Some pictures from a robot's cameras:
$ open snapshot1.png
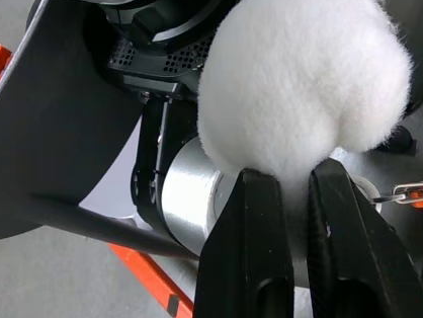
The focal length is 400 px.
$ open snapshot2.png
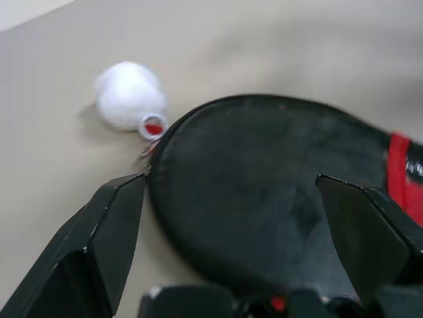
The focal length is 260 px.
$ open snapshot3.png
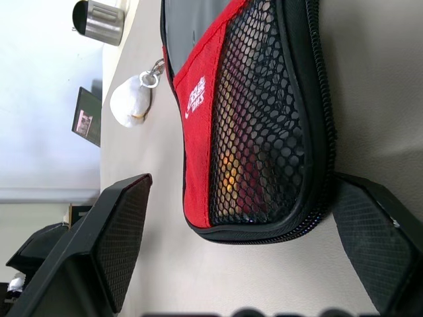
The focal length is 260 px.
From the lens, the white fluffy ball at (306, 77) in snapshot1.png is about 7.8 centimetres away.
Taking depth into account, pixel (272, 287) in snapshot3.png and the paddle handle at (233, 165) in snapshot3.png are 6.4 centimetres apart.
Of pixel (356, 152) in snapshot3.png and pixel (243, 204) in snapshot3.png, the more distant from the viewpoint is pixel (243, 204) in snapshot3.png.
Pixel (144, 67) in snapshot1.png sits 22.9 centimetres from the camera.
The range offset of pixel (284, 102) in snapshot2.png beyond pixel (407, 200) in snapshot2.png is 5.2 centimetres.
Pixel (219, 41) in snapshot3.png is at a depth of 14.5 centimetres.
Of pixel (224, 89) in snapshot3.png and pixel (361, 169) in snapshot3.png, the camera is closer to pixel (361, 169) in snapshot3.png.
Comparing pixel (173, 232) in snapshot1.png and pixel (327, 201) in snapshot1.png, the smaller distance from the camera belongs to pixel (327, 201) in snapshot1.png.
